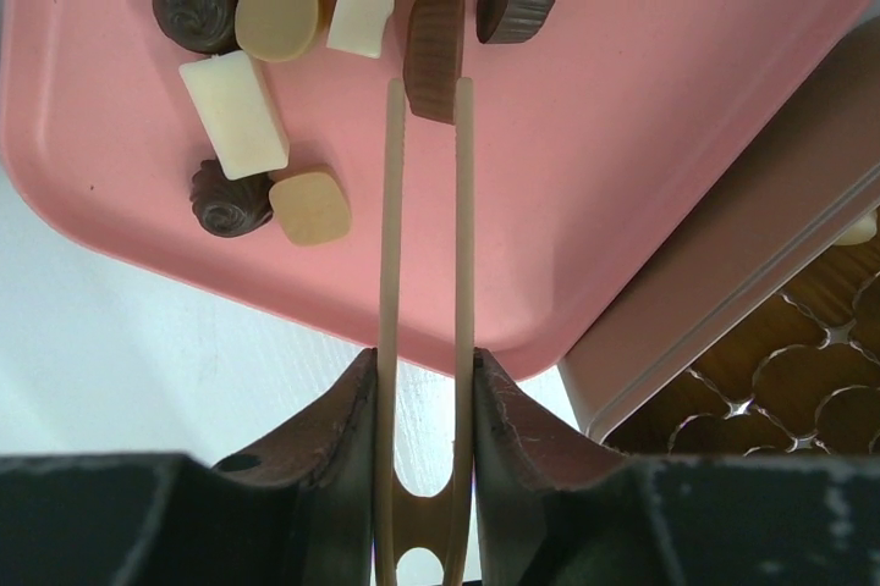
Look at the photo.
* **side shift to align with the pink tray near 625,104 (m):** 0.07 right
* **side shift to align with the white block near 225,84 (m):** 0.06 left
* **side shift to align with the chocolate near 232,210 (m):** 0.07 left
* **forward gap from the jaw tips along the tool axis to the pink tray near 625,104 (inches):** 3
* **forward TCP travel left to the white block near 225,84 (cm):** 7
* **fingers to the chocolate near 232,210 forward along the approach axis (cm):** 5
